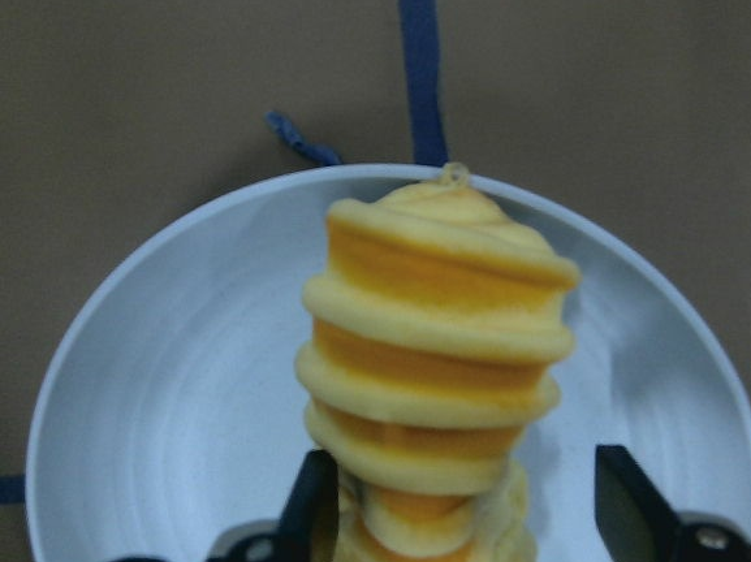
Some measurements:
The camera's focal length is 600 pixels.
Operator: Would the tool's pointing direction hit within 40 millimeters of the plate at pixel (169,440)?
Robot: Nope.
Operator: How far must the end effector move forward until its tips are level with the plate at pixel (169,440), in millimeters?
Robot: About 27 millimeters along the axis.
